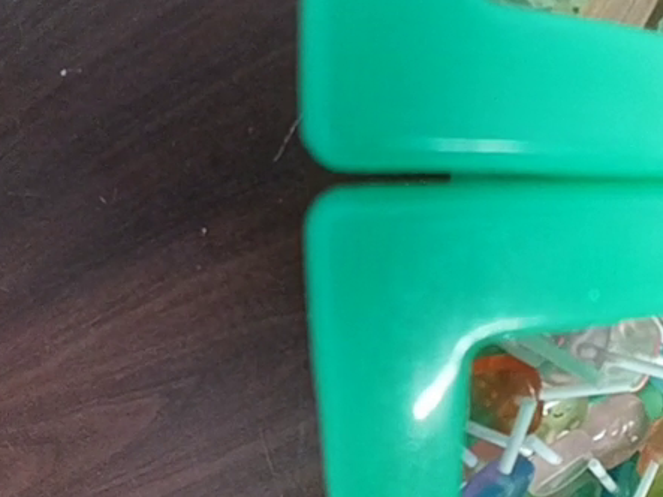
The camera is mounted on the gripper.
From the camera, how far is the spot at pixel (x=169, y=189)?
18.4 cm
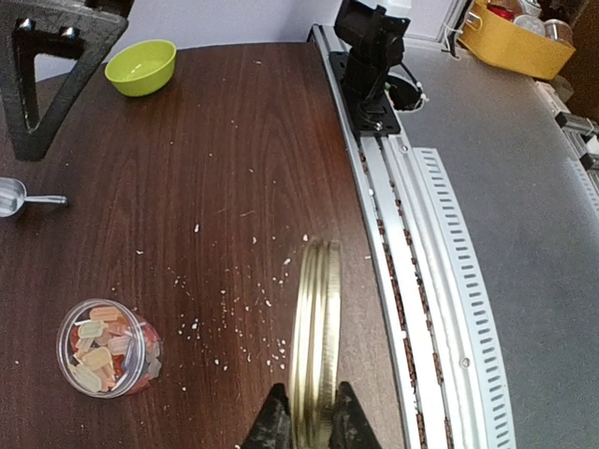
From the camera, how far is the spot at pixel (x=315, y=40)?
51.4 cm
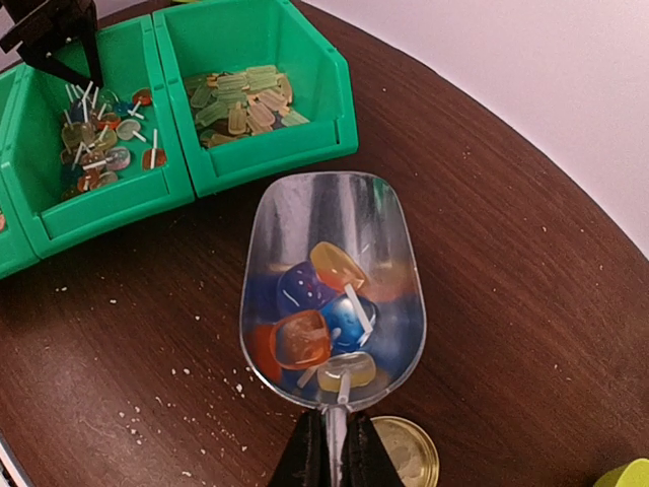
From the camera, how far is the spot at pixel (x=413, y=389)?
24.9 cm
